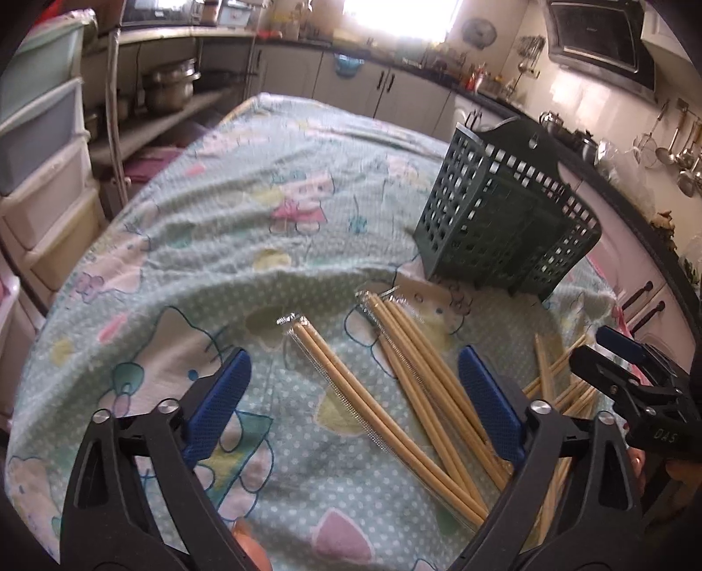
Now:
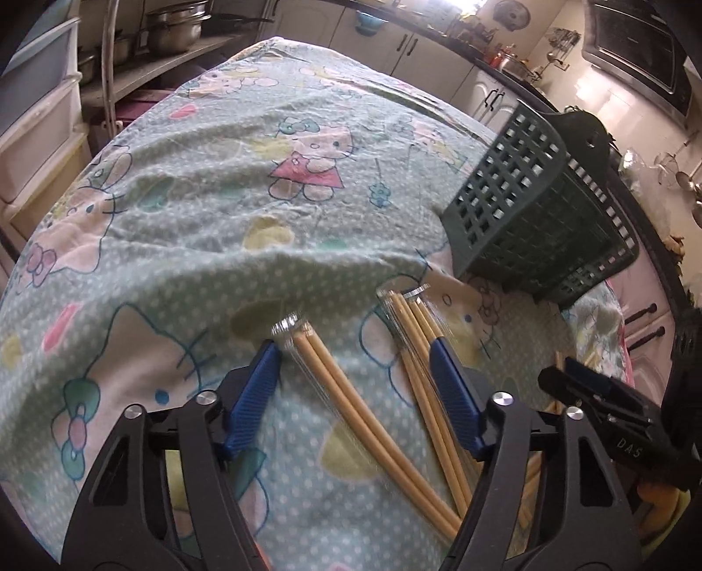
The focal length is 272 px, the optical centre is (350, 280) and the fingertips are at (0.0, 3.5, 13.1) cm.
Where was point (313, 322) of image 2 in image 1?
[309, 319]
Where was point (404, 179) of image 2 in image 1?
[378, 209]
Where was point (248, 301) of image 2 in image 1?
[258, 305]
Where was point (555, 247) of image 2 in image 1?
[510, 240]
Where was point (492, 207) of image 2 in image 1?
[446, 217]
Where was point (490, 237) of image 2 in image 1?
[446, 241]
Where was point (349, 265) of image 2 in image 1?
[331, 277]
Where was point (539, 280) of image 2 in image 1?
[507, 273]
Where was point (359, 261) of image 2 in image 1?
[338, 273]
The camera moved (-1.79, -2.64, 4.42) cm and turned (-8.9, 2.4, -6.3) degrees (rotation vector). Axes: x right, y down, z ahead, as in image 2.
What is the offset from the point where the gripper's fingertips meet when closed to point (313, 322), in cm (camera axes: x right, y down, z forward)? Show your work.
In image 1: (309, 319)
Lens distortion: small
With the camera's turn undone = (309, 319) rotated by (8.9, -2.4, 6.3) degrees = (296, 271)
Disparity in y = 271 − 322 = -51 px
Pixels from centre = 271 − 280 = -9 px
Depth = (focal length × move down − pixels from centre × move ahead) ÷ disparity = (272 × (-2.64) − (-9) × 4.42) ÷ (-51) = (-718.08 − (-39.78)) ÷ (-51) = -678.3 ÷ (-51) = 13.3 cm
Right of the camera = (x − centre x) × depth ÷ focal length = (313 − 350) × 13.3 ÷ 272 = -1.8 cm
Down from the camera = (y − centre y) × depth ÷ focal length = (322 − 280) × 13.3 ÷ 272 = 2.1 cm
Offset = (right, down, depth) − fingertips = (-1.8, 2.1, 13.3) − (0.0, 3.5, 13.1) = (-1.8, -1.4, 0.2) cm
If I closed now, would that point be between the fingertips? maybe
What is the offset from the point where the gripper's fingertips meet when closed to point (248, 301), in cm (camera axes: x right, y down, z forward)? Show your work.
In image 1: (258, 305)
Lens distortion: small
With the camera's turn undone = (258, 305) rotated by (8.9, -2.4, 6.3) degrees = (245, 252)
Disparity in y = 252 − 301 = -49 px
Pixels from centre = 252 − 280 = -28 px
Depth = (focal length × move down − pixels from centre × move ahead) ÷ disparity = (272 × (-2.64) − (-28) × 4.42) ÷ (-49) = (-718.08 − (-123.76)) ÷ (-49) = -594.32 ÷ (-49) = 12.1 cm
Right of the camera ≈ -4.8 cm
Down from the camera ≈ 1.0 cm
Offset = (right, down, depth) − fingertips = (-4.8, 1.0, 12.1) − (0.0, 3.5, 13.1) = (-4.8, -2.5, -1.0) cm
If I closed now, would that point be between the fingertips? no
